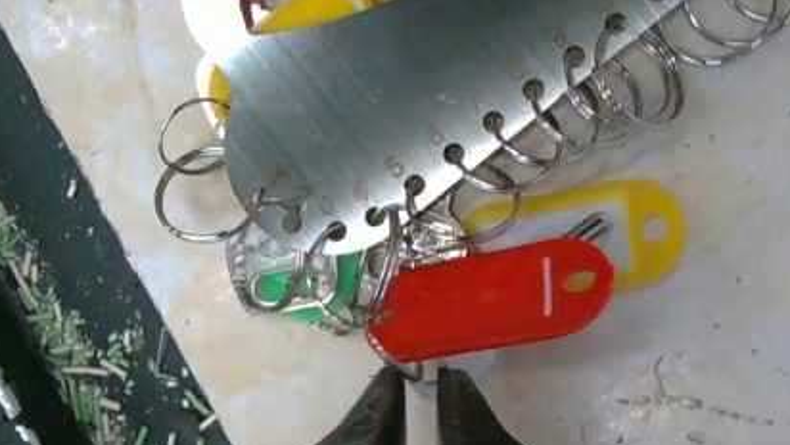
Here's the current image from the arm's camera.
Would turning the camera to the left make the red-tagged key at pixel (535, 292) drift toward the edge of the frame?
Yes.
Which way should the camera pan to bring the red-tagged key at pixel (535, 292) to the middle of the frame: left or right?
Right.
